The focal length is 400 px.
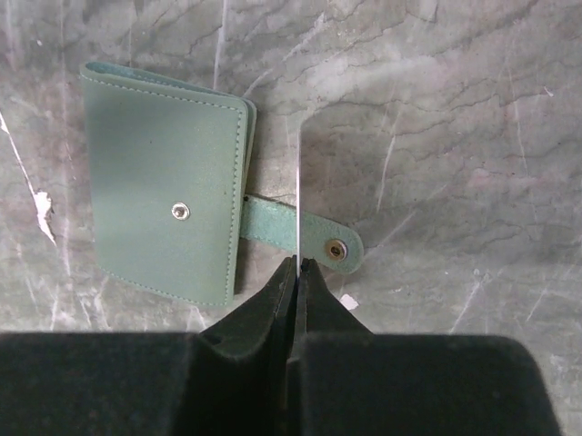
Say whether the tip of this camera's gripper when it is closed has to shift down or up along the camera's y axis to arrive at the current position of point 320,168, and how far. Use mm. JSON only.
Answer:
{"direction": "up", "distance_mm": 38}

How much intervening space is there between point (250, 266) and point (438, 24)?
0.13m

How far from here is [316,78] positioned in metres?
0.15

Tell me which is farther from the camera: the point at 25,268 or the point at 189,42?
the point at 25,268

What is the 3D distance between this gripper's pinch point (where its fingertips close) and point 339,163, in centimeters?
4.4

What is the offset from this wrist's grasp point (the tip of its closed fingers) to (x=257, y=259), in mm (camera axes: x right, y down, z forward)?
(-19, 2, 42)

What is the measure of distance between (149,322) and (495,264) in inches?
7.46

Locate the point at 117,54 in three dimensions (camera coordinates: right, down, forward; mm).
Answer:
(-74, -71, 173)

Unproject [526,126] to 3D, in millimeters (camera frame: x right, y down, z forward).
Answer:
(81, -31, 130)

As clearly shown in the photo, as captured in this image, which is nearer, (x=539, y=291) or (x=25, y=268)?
(x=539, y=291)

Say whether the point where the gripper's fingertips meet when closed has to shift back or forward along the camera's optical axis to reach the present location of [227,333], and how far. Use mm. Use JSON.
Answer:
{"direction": "back", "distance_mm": 72}

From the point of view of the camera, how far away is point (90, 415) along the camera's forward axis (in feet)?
0.10

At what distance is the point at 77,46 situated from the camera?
178 mm

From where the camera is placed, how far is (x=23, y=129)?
0.21 m

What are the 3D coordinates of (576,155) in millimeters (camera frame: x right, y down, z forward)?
(98, -21, 128)

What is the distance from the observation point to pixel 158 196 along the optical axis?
17.6 centimetres

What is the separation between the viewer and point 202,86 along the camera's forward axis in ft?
0.54

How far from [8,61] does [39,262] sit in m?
0.12

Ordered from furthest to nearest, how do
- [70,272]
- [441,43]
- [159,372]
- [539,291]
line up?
[70,272] → [539,291] → [441,43] → [159,372]

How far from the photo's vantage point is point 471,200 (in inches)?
5.74

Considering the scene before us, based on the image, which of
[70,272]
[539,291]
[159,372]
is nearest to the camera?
[159,372]

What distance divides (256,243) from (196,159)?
49 millimetres

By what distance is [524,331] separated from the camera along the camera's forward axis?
15.9 centimetres

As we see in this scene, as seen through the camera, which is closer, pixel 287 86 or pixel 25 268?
pixel 287 86

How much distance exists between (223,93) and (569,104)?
126mm

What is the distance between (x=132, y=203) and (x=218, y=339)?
0.417 ft

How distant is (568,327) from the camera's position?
0.15 m
